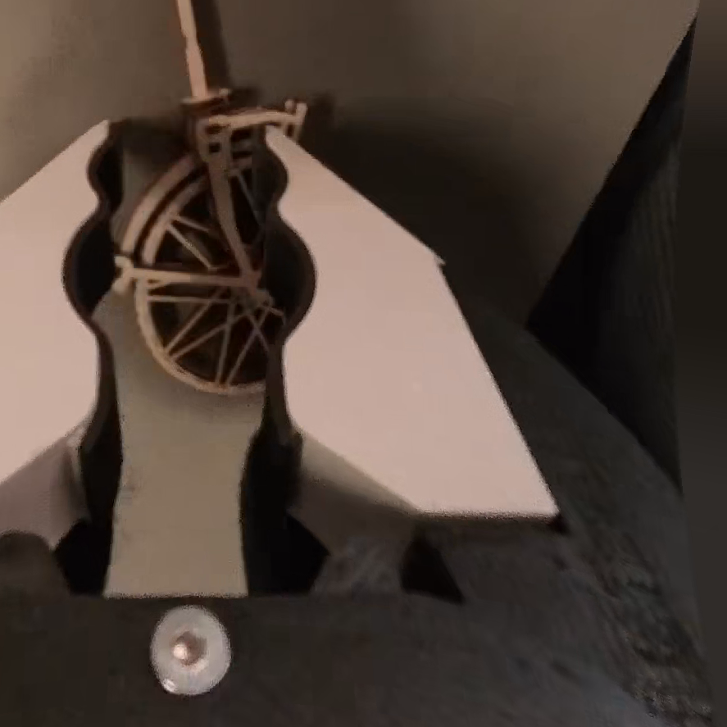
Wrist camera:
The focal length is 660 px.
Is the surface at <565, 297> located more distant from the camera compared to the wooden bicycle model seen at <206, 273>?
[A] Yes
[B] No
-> A
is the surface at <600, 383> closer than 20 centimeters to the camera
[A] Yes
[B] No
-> B
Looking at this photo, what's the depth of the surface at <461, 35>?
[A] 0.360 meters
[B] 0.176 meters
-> B
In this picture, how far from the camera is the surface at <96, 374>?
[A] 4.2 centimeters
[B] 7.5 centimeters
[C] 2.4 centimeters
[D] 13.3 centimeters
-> B
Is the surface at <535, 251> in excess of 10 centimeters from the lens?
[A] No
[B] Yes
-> B
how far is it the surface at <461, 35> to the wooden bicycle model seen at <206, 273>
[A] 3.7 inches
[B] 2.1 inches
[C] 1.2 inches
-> A
